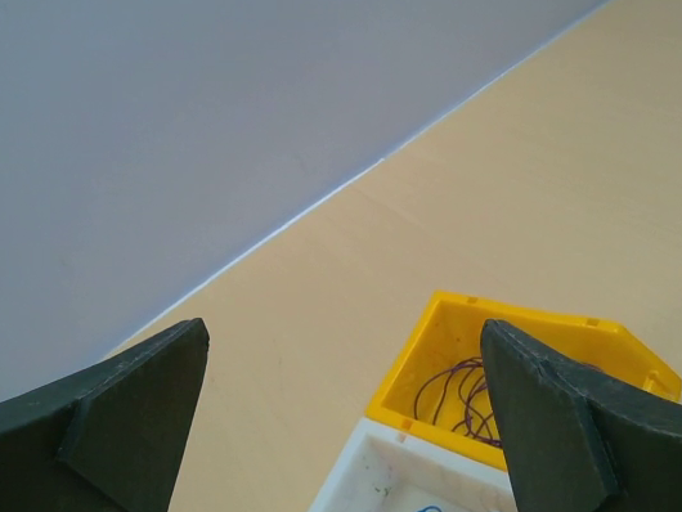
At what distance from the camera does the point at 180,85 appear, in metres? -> 0.556
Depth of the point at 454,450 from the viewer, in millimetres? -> 303
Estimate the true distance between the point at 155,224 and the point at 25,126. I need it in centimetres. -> 16.2
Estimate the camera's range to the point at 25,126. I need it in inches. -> 19.8
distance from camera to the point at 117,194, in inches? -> 22.5
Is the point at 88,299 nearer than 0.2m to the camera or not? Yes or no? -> no
